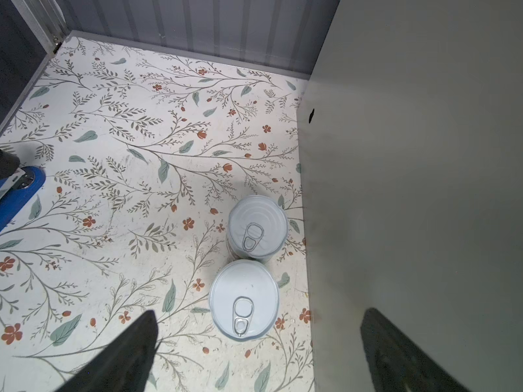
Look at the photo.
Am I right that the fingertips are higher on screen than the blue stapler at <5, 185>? no
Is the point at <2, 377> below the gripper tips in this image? yes
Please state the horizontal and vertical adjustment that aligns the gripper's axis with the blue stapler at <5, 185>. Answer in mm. 307 mm to the left, 21 mm down
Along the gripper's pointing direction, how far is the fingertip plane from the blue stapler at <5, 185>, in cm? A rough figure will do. 19 cm
